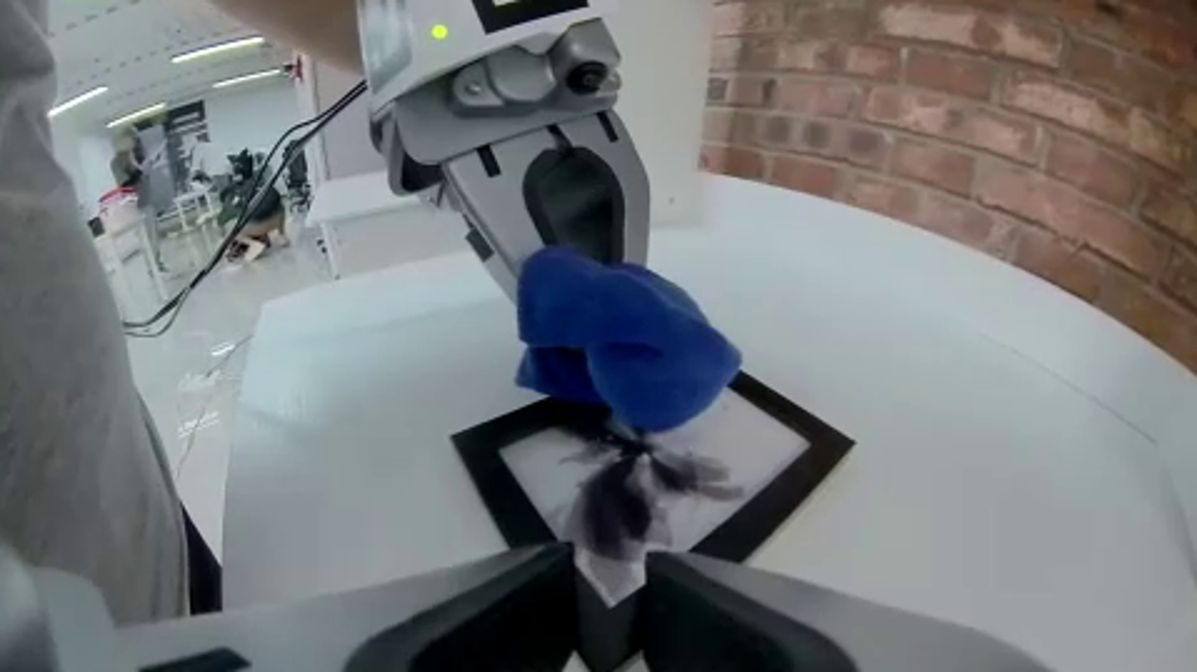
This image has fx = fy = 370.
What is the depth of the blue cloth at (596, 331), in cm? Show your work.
Physical size: about 7.4 cm
Edges: (517, 301), (727, 381)
Apparent size = sqrt((727 - 517)^2 + (381 - 301)^2) = 225 px
Depth = focal length * physical size / apparent size = 370 * 7.4 / 225 = 12.2 cm
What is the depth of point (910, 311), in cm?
33.5
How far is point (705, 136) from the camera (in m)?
0.59
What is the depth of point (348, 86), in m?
1.42
